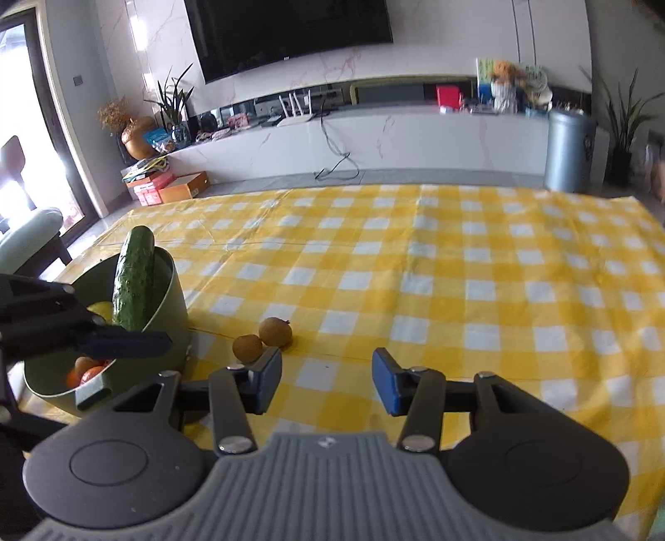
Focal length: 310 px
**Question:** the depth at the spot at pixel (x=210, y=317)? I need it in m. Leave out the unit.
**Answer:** 0.315

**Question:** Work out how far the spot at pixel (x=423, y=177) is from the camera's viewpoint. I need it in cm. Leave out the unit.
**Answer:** 145.9

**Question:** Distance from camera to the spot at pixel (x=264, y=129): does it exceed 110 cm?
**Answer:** Yes.

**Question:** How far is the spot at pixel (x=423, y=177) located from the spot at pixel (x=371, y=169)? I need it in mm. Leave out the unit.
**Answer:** 313

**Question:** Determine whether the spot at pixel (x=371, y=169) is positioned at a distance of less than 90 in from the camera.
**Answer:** Yes.

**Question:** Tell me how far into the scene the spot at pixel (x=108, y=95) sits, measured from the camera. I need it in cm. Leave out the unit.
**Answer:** 192.4

